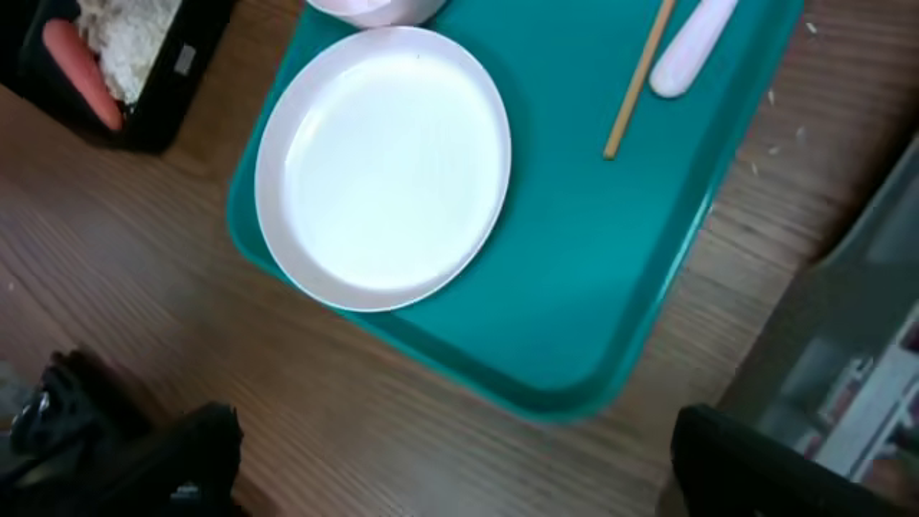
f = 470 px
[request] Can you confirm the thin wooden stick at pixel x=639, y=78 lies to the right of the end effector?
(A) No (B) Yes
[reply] (B) Yes
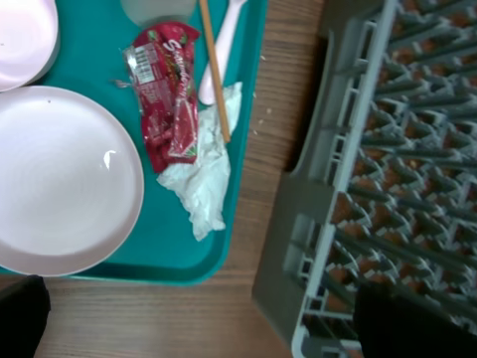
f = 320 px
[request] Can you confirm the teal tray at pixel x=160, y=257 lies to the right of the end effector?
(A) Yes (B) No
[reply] (B) No
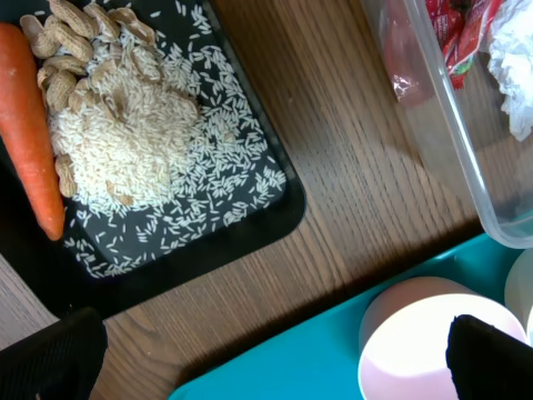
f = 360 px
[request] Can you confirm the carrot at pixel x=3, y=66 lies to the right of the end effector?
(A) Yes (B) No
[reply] (B) No
